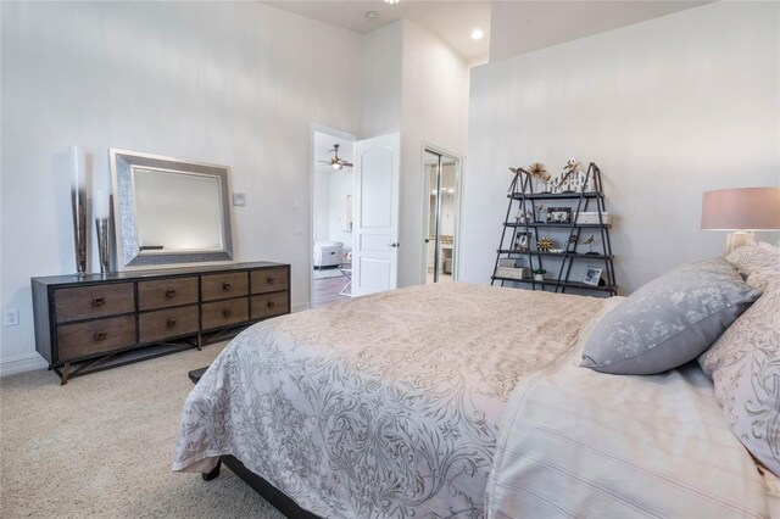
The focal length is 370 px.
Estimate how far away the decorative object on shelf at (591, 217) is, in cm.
327.5
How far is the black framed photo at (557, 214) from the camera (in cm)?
349.4
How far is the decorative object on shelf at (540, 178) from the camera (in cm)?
364.1
